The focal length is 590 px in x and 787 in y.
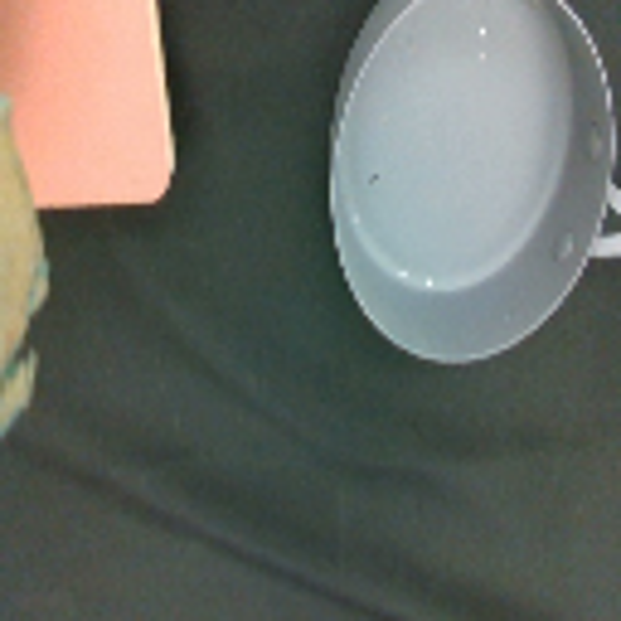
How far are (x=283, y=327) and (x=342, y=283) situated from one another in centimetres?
3.4

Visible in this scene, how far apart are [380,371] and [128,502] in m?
0.153

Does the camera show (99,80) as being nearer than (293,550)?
Yes

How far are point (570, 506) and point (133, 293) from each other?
0.259 meters

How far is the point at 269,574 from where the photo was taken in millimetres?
358

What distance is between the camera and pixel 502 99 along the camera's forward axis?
0.260 meters

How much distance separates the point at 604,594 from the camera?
1.212ft

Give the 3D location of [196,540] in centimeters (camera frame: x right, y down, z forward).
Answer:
(-6.6, 9.9, 34.7)

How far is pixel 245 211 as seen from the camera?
278 mm

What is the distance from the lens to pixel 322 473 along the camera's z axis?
332 mm

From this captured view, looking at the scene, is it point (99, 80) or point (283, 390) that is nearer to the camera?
point (99, 80)

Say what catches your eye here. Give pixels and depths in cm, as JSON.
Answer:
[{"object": "pale grey pan", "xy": [473, 177], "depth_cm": 27.2}]

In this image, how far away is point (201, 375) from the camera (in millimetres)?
309

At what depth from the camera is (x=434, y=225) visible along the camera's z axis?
0.280 m

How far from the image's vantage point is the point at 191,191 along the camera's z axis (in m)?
0.274

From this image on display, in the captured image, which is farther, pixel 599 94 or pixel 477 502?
pixel 477 502

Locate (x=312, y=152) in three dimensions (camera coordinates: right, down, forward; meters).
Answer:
(0.001, -0.056, 0.269)
